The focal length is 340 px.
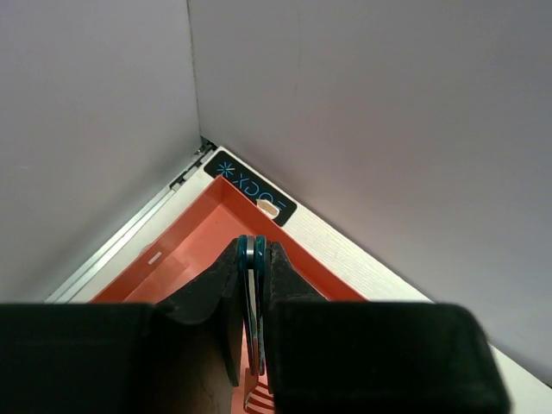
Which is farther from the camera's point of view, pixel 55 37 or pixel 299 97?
pixel 299 97

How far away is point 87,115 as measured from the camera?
0.240m

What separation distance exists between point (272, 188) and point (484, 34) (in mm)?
258

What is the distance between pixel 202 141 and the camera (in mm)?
436

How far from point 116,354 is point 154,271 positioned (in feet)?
1.047

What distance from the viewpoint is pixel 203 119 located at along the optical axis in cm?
38.6

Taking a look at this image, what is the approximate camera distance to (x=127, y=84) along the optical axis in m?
0.256

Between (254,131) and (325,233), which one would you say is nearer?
(254,131)

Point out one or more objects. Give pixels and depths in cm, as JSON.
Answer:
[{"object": "black label", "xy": [250, 185], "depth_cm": 38.6}, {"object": "teal-handled fork", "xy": [250, 297], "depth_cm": 11.9}, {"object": "orange-red bin", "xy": [185, 259], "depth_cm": 34.3}]

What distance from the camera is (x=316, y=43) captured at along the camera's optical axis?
0.718 ft

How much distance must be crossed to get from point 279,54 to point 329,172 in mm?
118

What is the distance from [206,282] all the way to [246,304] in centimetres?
3.1

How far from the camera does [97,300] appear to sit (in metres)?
0.278

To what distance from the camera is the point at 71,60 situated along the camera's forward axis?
0.202 meters

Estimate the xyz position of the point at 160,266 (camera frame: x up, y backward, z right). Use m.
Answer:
(-0.056, -0.337, -0.108)

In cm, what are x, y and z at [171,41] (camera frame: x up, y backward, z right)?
(13.3, -26.6, -7.8)

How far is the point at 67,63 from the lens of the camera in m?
0.201
